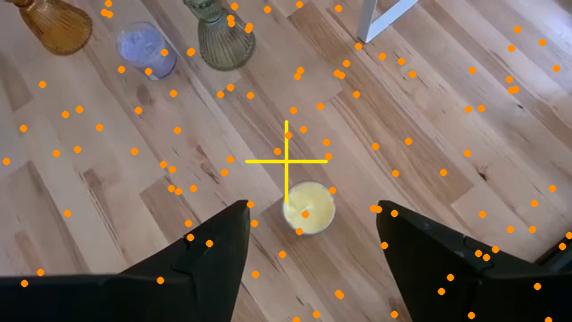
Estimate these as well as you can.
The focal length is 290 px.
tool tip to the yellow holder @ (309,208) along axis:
148 mm.
